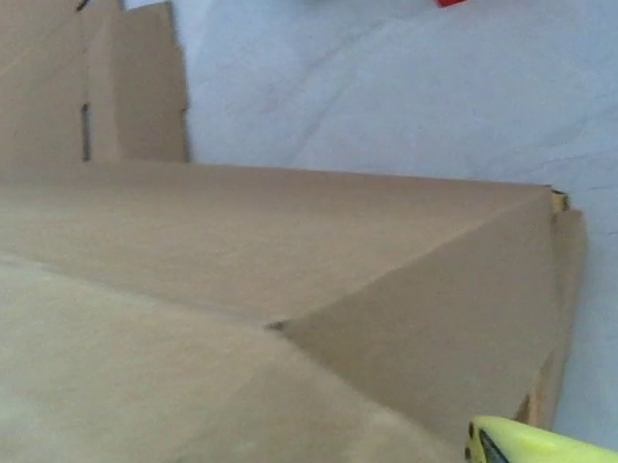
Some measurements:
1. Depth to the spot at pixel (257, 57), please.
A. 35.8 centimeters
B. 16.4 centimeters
A. 35.8 centimeters
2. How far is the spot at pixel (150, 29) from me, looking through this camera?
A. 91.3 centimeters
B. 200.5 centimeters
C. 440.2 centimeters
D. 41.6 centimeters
D. 41.6 centimeters
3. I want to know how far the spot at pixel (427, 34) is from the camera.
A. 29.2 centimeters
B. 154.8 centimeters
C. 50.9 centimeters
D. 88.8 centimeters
A. 29.2 centimeters
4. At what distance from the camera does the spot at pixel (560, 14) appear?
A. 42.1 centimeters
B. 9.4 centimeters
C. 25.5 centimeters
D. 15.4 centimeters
C. 25.5 centimeters
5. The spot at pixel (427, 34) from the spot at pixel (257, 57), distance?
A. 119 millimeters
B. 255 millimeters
A. 119 millimeters
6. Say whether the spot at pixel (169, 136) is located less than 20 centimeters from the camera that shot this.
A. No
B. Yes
A. No
